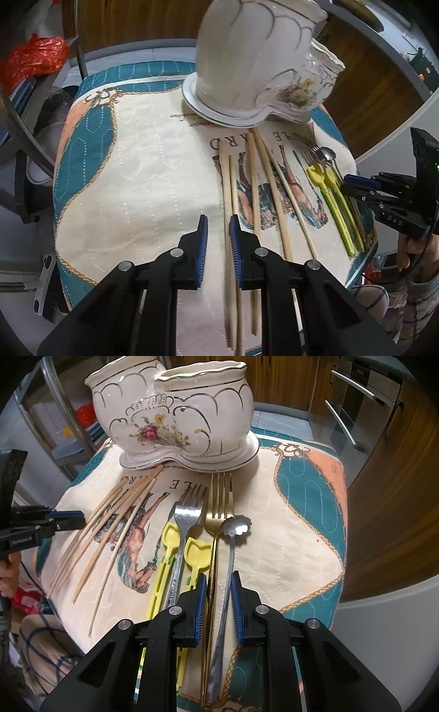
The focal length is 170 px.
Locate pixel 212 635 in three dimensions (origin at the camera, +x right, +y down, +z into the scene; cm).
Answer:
(-0.6, 7.5, 11.3)

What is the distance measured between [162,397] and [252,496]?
5.08 inches

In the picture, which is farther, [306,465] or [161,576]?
[306,465]

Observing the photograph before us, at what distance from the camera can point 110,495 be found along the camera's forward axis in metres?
0.19

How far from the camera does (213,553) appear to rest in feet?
0.46

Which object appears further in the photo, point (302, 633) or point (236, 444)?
point (236, 444)

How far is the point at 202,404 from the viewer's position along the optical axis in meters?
0.10

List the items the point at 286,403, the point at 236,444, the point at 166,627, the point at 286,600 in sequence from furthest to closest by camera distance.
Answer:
the point at 286,403
the point at 236,444
the point at 286,600
the point at 166,627

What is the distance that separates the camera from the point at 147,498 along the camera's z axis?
17.7 cm

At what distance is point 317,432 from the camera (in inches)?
34.57

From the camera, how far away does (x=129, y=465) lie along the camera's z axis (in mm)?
177

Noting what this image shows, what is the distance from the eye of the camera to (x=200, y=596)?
0.296 ft

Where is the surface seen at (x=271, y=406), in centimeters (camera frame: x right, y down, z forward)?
(44.9, -114.4, 110.9)

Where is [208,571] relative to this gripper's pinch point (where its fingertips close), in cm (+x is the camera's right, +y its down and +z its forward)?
(-1.1, -0.8, 0.8)

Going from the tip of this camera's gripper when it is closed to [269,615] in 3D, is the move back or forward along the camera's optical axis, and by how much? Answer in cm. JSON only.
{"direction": "back", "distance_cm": 5.5}

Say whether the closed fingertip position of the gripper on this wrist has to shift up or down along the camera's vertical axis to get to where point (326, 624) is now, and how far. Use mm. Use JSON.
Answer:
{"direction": "down", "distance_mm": 38}

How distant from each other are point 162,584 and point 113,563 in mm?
64

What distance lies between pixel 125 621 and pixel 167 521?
113 millimetres

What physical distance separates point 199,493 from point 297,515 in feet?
0.33

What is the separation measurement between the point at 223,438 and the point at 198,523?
0.259 feet

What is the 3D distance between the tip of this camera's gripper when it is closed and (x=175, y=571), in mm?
39

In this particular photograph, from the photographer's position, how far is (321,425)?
0.77 meters

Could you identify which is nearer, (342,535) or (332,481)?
(342,535)

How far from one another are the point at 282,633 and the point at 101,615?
0.526 feet

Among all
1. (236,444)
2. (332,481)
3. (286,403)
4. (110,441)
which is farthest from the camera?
(286,403)

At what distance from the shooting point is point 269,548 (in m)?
0.14

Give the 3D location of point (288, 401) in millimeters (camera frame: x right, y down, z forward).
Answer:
(578, -1159, 995)
